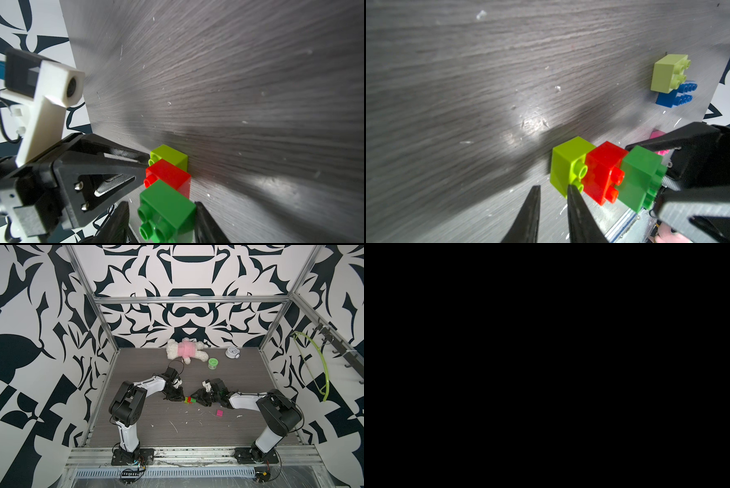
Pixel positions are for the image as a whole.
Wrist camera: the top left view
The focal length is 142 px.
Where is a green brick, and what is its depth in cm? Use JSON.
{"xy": [165, 208], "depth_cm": 8.2}
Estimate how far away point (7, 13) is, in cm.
47.4
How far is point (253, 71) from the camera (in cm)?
7.4
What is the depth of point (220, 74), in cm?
8.8
